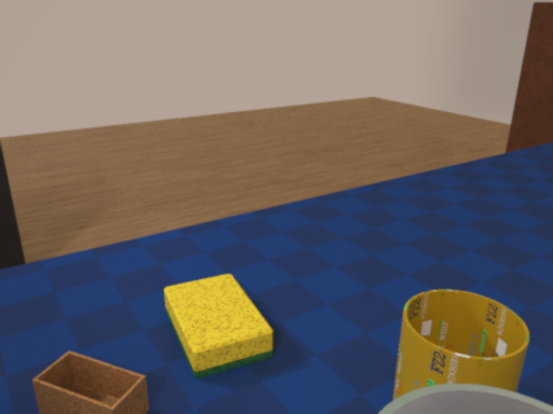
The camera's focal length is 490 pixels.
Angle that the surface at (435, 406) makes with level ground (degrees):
90
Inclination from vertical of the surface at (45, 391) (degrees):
1
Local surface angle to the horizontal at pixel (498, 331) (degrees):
90
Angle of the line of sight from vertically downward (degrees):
68
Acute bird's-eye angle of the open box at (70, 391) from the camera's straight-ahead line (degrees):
67
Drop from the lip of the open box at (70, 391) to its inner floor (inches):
1.1
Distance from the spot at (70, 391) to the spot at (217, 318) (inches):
4.8
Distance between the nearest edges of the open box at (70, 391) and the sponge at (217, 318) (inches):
1.6
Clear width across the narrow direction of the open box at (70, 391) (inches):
1.1
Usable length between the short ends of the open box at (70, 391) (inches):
2.5
